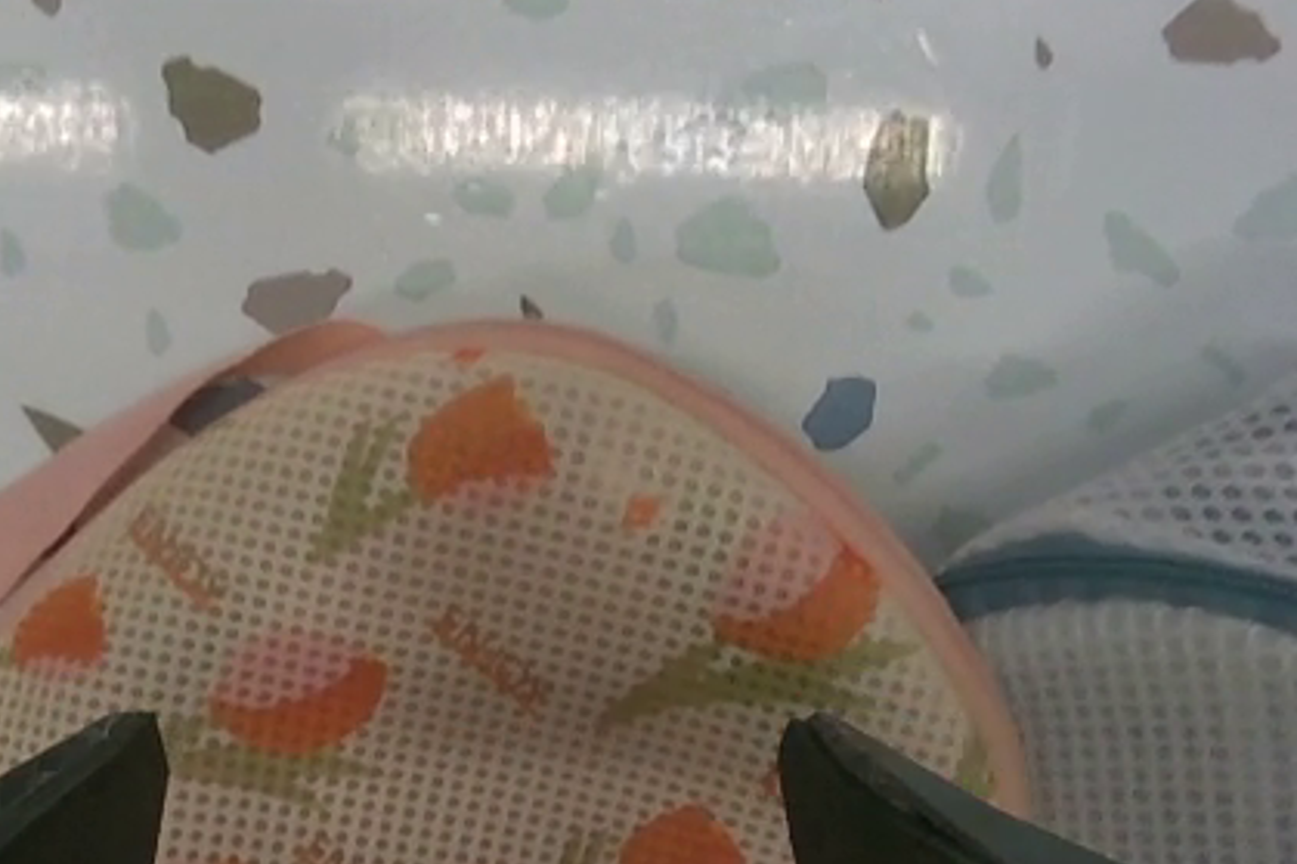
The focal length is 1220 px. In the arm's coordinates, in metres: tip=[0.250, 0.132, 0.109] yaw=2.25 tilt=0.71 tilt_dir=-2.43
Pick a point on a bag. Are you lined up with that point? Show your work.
Bag: pixel (472, 617)
Where the gripper would land if lowered straight down: (480, 653)
Error right in the picture ≈ -0.001 m
Error up in the picture ≈ 0.006 m
Picture right, in the arm's axes = (cos(yaw), sin(yaw)) = (cos(2.25), sin(2.25)) = (-0.628, 0.778)
Picture up, in the arm's axes = (-sin(yaw), cos(yaw)) = (-0.778, -0.628)
Move = error right × picture right + error up × picture up = -0.001 × (-0.628, 0.778) + 0.006 × (-0.778, -0.628) = (-0.004, -0.005) m
Target = tip + move = (0.250, 0.132) + (-0.004, -0.005) = (0.246, 0.127) m
Distance to move = √((-0.004)² + (-0.005)²) = 0.006 m
Lined up (within 0.02 m)? 0.006 < 0.02, so yes
